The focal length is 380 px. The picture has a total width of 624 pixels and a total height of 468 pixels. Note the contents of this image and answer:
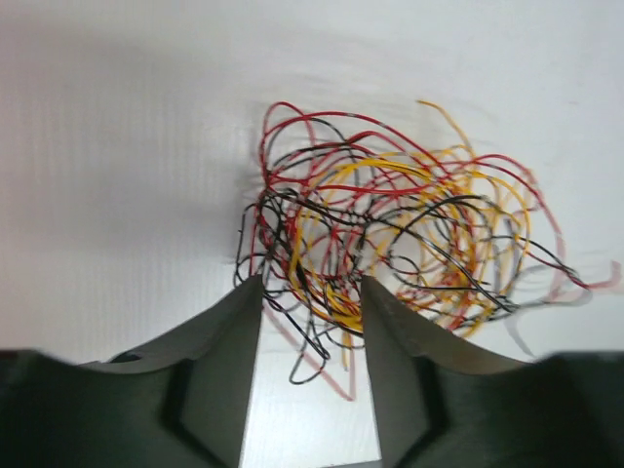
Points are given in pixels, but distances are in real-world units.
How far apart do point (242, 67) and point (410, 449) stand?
178mm

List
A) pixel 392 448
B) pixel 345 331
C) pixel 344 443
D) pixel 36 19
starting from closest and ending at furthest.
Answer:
pixel 392 448 < pixel 36 19 < pixel 345 331 < pixel 344 443

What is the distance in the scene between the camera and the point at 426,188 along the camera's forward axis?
223mm

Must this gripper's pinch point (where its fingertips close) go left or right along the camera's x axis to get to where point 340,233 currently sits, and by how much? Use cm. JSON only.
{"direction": "right", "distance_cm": 2.6}

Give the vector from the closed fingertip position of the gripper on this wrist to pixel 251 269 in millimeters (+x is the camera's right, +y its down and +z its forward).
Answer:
(-24, -3, 62)

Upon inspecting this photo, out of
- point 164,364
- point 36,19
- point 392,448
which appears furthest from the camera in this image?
point 36,19

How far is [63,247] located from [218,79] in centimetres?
11.0

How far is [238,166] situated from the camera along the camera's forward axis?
198 mm

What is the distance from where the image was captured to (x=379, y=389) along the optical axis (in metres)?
0.106

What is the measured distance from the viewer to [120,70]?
174 mm

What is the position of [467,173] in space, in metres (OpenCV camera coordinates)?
(0.108, -0.045, 0.235)

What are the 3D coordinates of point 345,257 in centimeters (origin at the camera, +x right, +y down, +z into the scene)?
(2.8, 0.8, 22.1)

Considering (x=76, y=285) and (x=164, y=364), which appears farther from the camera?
(x=76, y=285)

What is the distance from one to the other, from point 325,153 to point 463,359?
157 mm

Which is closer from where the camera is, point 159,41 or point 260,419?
point 159,41

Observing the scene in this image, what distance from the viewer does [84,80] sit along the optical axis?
6.72 inches

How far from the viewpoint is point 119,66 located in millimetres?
173

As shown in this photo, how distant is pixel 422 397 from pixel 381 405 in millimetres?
42

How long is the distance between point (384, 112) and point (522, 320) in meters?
0.191

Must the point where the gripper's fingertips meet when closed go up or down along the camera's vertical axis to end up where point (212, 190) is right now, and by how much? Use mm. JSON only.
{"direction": "up", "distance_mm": 44}

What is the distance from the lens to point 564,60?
0.771 ft

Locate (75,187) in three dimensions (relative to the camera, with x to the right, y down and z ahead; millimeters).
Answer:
(-104, -26, 180)

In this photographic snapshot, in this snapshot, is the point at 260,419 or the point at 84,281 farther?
the point at 260,419

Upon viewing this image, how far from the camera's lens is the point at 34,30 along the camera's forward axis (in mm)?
162

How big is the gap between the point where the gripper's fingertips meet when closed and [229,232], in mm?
69

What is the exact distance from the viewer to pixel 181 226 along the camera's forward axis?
0.197 meters

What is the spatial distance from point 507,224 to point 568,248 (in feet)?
0.213
